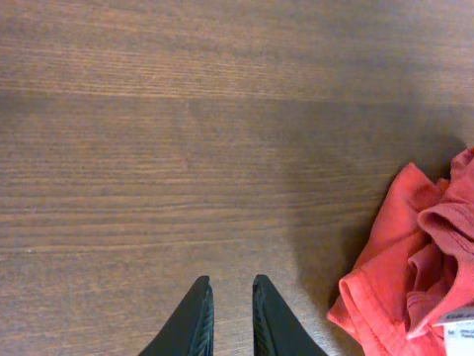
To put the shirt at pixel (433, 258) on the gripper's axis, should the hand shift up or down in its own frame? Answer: Down
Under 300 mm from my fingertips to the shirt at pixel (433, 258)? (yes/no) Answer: Yes
